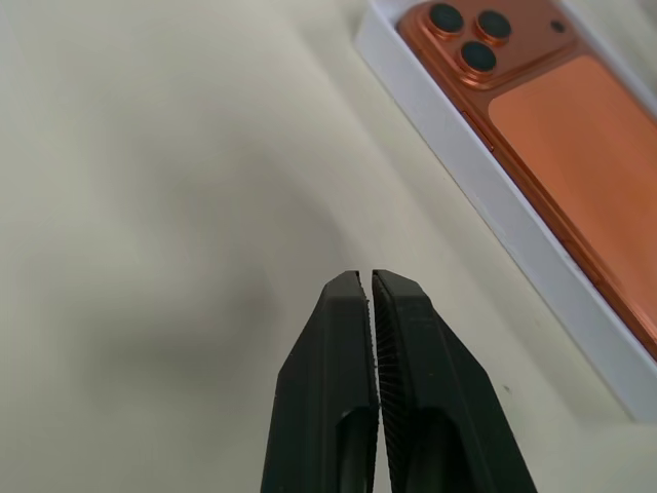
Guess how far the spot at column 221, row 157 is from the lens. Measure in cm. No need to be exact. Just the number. 13
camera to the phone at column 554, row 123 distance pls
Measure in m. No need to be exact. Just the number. 0.14
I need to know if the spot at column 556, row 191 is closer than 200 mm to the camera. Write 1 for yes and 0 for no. 1
